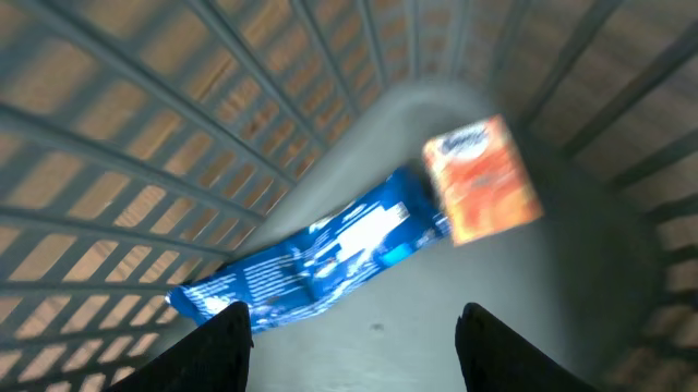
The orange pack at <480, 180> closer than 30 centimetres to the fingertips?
yes
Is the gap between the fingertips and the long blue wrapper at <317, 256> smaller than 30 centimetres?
yes
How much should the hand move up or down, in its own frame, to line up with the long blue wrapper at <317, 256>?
7.6 centimetres down
